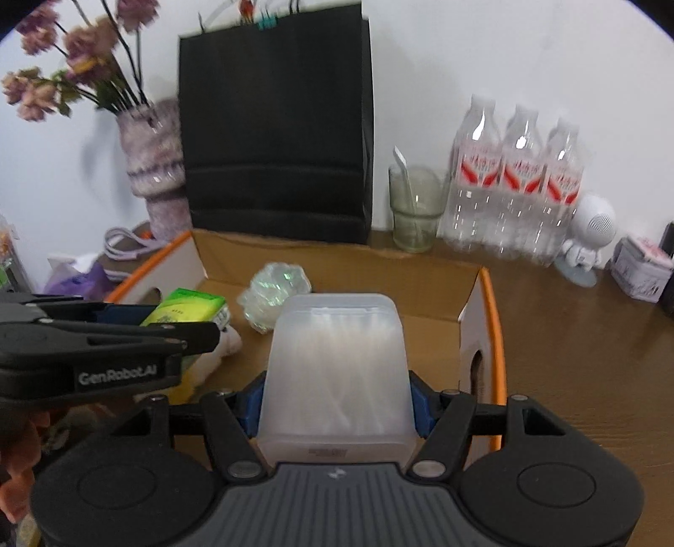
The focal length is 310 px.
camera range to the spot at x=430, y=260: 27cm
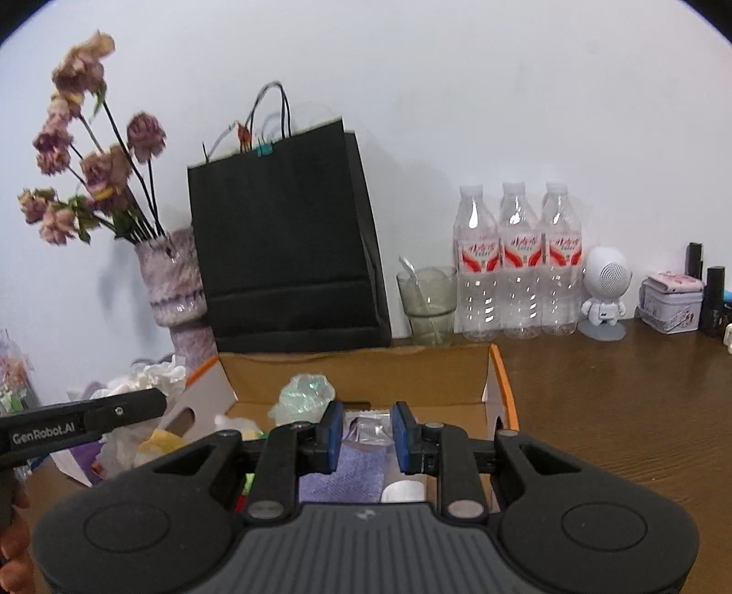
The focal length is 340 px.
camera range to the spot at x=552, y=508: 5cm
